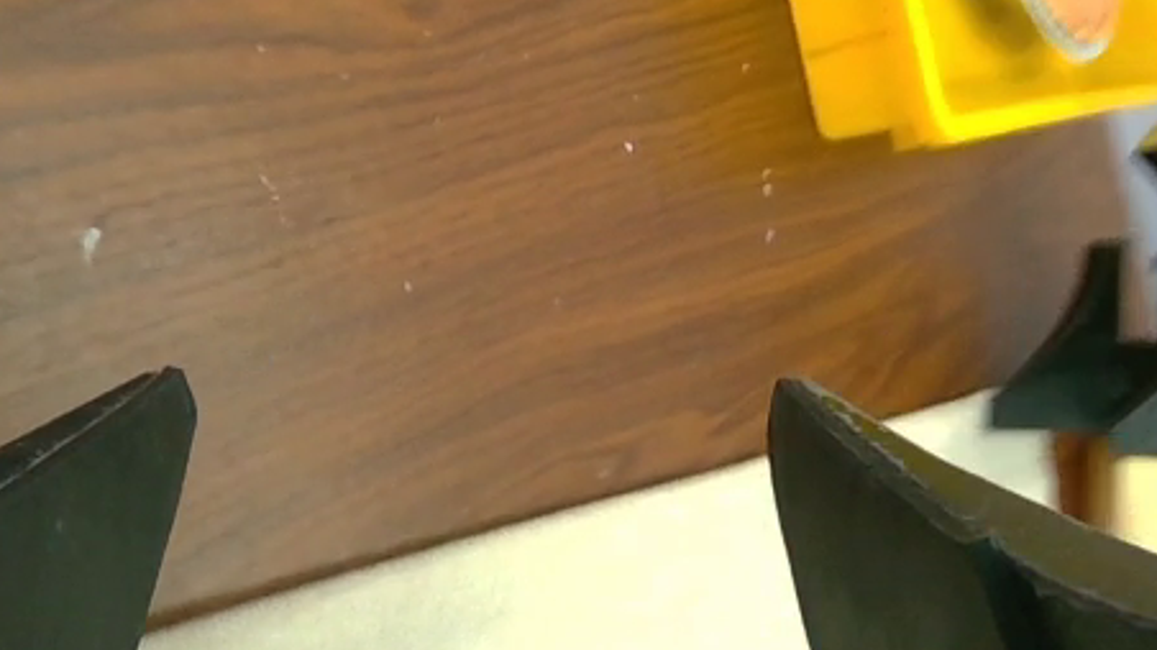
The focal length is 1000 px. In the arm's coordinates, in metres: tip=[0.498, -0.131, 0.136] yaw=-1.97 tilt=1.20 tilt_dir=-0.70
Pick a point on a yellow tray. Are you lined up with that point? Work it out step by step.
Yellow tray: pixel (915, 55)
Spot straight below the gripper: (198, 434)
Gap right in the image ≈ 0.250 m
Gap up in the image ≈ 0.152 m
Image right, in the arm's axes = (cos(yaw), sin(yaw)) = (cos(-1.97), sin(-1.97)) = (-0.389, -0.921)
Image up, in the arm's axes = (-sin(yaw), cos(yaw)) = (0.921, -0.389)
Move = gap right × image right + gap up × image up = 0.250 × (-0.389, -0.921) + 0.152 × (0.921, -0.389) = (0.043, -0.289) m
Goal = tip + move = (0.498, -0.131) + (0.043, -0.289) = (0.541, -0.420) m
Distance to move = √(0.043² + (-0.289)²) = 0.292 m
Lined up (within 0.02 m)? 0.292 ≥ 0.02, so no
